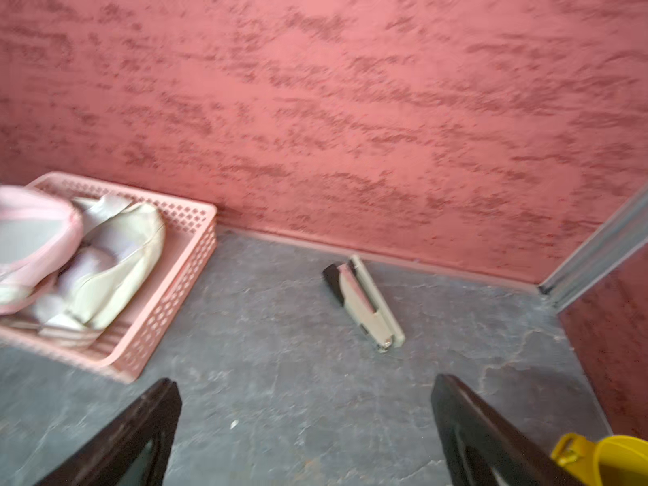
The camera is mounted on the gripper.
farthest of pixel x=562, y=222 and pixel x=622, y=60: pixel x=562, y=222
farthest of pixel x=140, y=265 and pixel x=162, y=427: pixel x=140, y=265
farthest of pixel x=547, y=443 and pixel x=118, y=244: pixel x=118, y=244
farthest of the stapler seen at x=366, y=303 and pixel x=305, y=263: pixel x=305, y=263
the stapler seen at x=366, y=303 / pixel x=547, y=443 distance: 25.3 cm
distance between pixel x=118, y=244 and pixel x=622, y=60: 67.9 cm
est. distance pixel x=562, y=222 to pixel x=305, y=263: 40.3 cm
